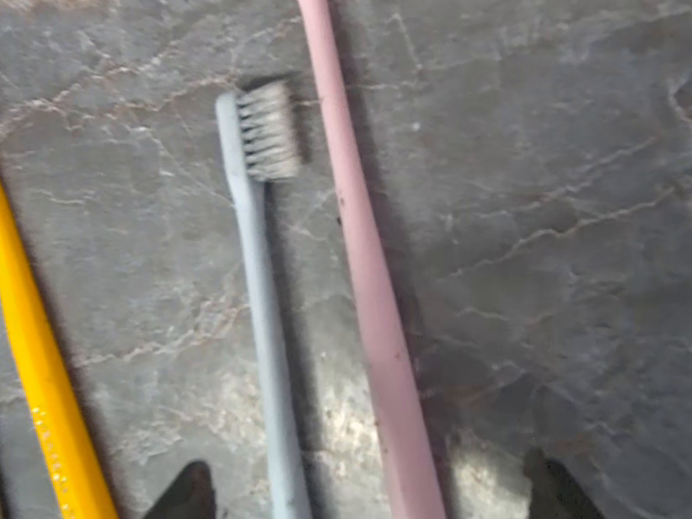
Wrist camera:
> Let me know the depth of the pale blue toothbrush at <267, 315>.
13.5 centimeters
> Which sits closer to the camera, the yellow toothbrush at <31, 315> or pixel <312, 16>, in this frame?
pixel <312, 16>
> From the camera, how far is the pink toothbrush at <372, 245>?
12.1 centimeters
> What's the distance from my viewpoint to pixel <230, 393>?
14.9 centimeters
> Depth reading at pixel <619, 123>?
10.4 centimeters
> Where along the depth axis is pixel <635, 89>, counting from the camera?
10.2 centimeters
